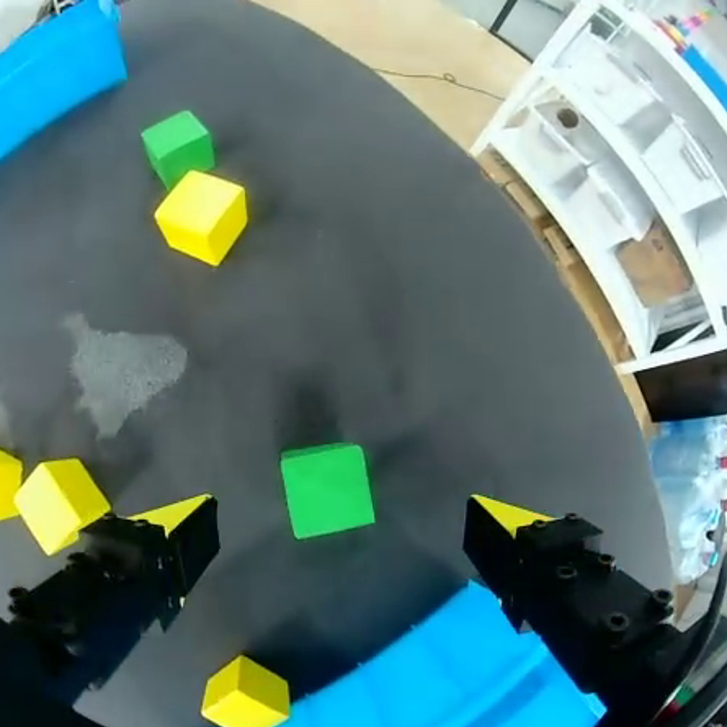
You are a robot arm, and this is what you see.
The physical width of the green cube seen at (329, 492) comes out to 30 mm.
The green cube seen at (329, 492) sits 117 mm from the camera.
